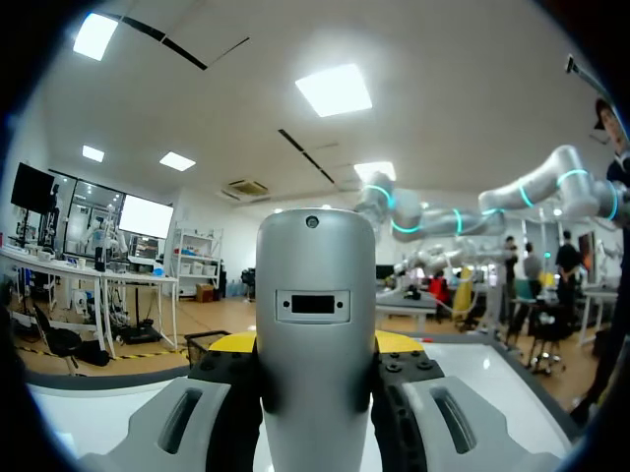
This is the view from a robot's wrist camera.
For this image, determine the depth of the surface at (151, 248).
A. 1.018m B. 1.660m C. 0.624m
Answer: B
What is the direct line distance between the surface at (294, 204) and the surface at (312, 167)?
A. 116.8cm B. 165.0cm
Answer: B
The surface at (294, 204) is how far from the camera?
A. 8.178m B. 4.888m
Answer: B
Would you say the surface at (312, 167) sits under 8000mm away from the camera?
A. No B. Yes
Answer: B
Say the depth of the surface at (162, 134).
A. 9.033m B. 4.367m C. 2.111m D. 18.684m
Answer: C
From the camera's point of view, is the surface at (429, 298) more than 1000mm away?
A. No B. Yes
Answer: B
